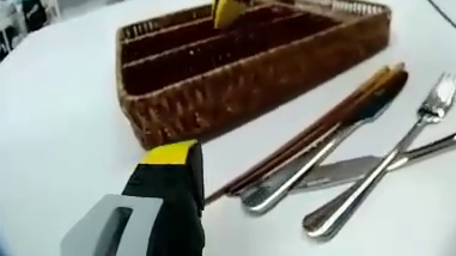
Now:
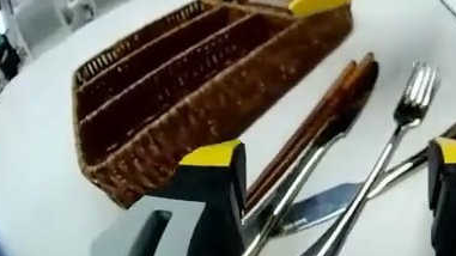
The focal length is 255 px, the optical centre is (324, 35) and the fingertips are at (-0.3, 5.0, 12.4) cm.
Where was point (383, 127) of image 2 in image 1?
[406, 119]
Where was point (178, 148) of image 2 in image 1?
[219, 104]
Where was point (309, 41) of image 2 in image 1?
[352, 43]
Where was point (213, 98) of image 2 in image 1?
[265, 67]
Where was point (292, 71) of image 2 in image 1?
[333, 65]
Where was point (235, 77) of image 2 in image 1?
[286, 54]
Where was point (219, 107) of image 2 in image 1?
[267, 75]
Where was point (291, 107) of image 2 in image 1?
[327, 92]
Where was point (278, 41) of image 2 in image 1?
[328, 35]
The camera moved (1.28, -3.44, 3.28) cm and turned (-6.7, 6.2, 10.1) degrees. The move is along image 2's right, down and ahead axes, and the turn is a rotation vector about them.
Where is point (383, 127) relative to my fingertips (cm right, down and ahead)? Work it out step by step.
Same point in image 1: (406, 119)
Lens distortion: small
Corrected for the turn = (406, 119) rotated by (6.7, -6.2, -10.1) degrees = (385, 73)
Parallax in y = 73 − 127 = -54 px
Pixels from centre = 73 − 35 = 38 px
Depth = (focal length × move down − pixels from centre × move ahead) / parallax = (255 × (-3.44) − 38 × 3.28) / (-54) = (-877.2 − 124.64) / (-54) = -1001.84 / (-54) = 18.6 cm
Right of the camera ≈ 4.5 cm
Down from the camera ≈ 7.1 cm
From the fingertips = (right, down, depth) − fingertips = (4.5, 7.1, 18.6) − (-0.3, 5.0, 12.4) = (4.8, 2.1, 6.2) cm
Would closing now pinch that exact spot? no
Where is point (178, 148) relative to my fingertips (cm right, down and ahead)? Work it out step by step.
Same point in image 1: (219, 104)
Lens distortion: too large to triangulate
Depth ≈ 15.3 cm
Right of the camera ≈ -10.9 cm
Down from the camera ≈ 8.4 cm
From the fingertips = (right, down, depth) − fingertips = (-10.9, 8.4, 15.3) − (-0.3, 5.0, 12.4) = (-10.6, 3.4, 2.9) cm
Would closing now pinch that exact spot? no
